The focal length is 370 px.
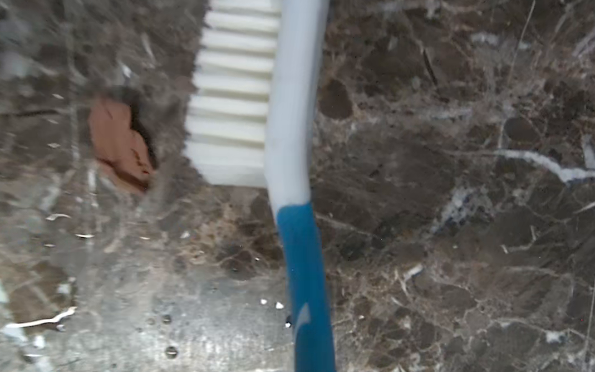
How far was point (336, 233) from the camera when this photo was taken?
7.07 inches

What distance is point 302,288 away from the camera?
8.2 cm

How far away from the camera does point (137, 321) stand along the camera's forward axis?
16.9 cm

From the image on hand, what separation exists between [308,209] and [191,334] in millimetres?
116

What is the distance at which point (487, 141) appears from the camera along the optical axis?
0.188 meters

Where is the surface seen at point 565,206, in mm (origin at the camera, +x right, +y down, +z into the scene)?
(145, 11, 195)

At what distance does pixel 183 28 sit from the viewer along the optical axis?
0.167 metres

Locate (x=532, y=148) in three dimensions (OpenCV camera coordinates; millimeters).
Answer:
(122, -18, 191)

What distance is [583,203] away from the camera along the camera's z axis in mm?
197

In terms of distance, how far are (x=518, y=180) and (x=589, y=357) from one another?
10.9 cm

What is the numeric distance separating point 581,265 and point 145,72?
24.0cm

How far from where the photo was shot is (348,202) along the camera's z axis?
180mm

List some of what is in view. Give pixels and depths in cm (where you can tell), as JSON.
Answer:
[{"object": "marble table", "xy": [535, 276], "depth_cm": 19.5}, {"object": "small reddish chip", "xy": [120, 148], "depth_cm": 16.5}, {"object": "brush", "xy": [293, 102]}]

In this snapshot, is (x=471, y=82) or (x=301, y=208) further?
(x=471, y=82)

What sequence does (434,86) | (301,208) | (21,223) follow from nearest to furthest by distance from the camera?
1. (301,208)
2. (21,223)
3. (434,86)

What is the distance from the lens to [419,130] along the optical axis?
0.599 ft

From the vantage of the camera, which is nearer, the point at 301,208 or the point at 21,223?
the point at 301,208

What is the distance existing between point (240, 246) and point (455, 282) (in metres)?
0.111
